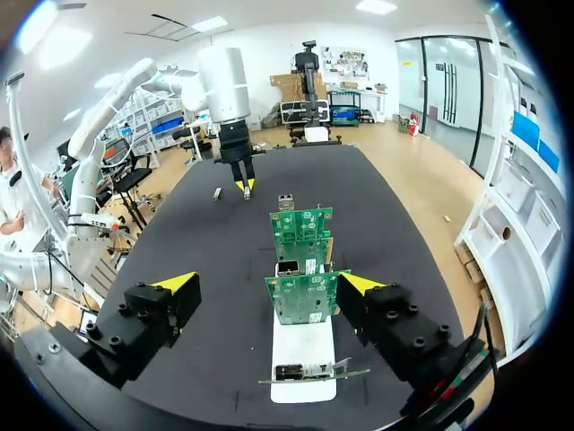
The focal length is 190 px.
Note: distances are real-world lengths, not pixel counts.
the spot at (211, 98) / the spot at (430, 146) distance: 361 centimeters
the spot at (237, 242) / the spot at (120, 256) distance: 109 centimeters
the spot at (365, 257) / the spot at (203, 229) distance: 34 centimeters
